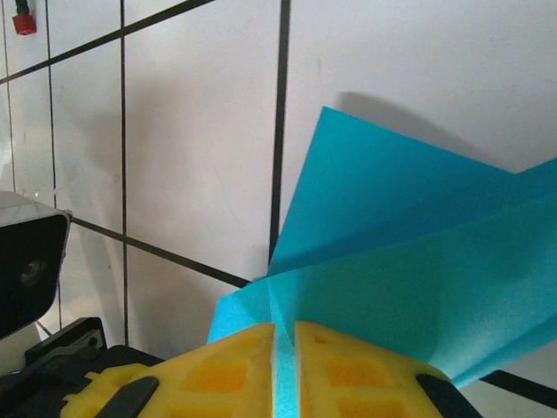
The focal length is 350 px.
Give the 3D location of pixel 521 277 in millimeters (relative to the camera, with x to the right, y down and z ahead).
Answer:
(45, 13, 64)

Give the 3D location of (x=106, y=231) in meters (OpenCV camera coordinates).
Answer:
(-0.094, 0.012, 0.190)

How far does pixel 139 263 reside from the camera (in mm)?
169

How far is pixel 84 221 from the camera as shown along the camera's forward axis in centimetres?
20.8

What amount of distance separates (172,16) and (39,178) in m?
0.190

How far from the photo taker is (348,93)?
0.091 m

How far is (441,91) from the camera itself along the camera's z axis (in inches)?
3.03

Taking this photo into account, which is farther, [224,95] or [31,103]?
[31,103]

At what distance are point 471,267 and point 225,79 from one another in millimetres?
95

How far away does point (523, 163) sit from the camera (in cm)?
6.8

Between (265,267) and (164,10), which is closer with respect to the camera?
(265,267)

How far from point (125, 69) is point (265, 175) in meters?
0.102

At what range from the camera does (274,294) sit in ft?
0.311

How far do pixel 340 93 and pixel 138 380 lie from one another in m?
0.081

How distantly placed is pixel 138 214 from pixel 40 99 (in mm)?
150

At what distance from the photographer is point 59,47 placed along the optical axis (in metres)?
0.214

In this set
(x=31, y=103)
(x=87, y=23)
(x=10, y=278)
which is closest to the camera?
(x=10, y=278)

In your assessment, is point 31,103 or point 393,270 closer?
point 393,270

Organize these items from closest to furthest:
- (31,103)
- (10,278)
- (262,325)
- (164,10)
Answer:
(262,325), (10,278), (164,10), (31,103)

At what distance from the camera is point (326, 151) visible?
91 mm

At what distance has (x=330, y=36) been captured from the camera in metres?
0.093

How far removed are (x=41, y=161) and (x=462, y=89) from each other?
275 mm

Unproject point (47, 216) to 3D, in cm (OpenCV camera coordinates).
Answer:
(-7.9, 0.3, 11.8)
